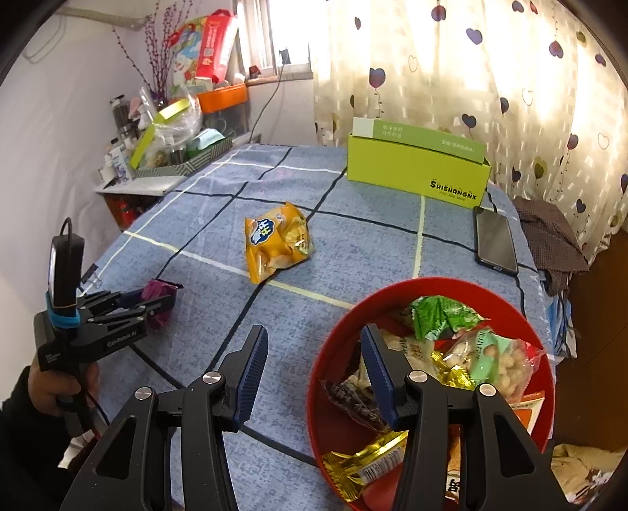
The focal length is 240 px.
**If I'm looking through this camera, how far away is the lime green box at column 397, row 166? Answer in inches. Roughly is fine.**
~15 inches.

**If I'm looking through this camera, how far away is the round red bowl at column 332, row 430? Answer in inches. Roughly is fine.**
~6 inches.

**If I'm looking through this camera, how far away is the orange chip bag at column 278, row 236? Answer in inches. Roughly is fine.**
~11 inches.

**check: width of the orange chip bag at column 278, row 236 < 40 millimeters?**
No.

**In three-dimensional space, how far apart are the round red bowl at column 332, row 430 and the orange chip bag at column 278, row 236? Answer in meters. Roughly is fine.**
~0.21 meters.

